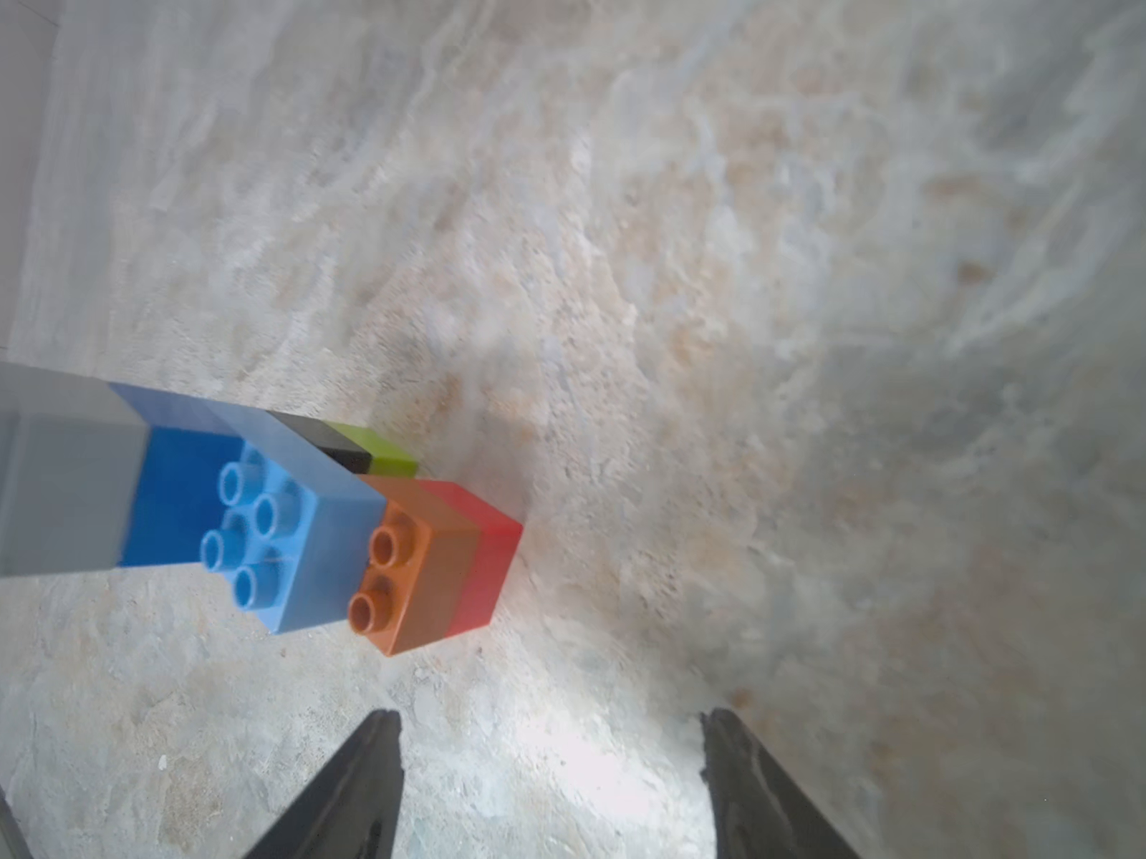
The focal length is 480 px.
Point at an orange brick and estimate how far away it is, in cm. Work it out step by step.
Location: (422, 547)
Edges: (369, 564), (469, 572)
Size in the image = sqrt((469 - 369)^2 + (572 - 564)^2) = 100 px
Real size: about 2.5 cm
Distance from the camera = focal length * real size / size in the image = 480 * 2.5 / 100 = 12.0 cm
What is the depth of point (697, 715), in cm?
11.5
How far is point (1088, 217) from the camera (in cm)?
8.8
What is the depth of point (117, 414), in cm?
10.9
